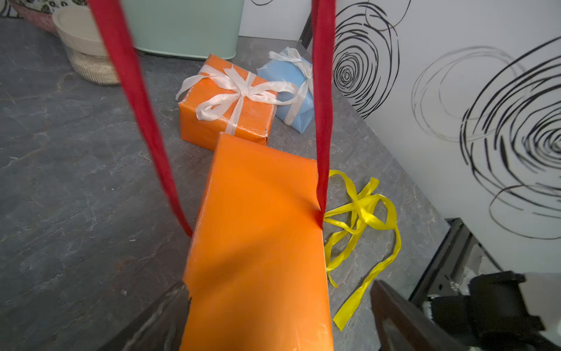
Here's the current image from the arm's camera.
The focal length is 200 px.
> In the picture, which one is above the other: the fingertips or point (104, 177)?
Point (104, 177) appears above the fingertips in the picture.
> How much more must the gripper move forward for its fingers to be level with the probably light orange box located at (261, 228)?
Around 0.071 meters to go.
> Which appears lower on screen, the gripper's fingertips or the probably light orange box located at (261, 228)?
In the camera image, the gripper's fingertips appear lower than the probably light orange box located at (261, 228).
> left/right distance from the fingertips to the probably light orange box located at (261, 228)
Looks like 0.015 meters left.
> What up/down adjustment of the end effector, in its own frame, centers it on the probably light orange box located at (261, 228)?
You'd move 0.025 meters down.
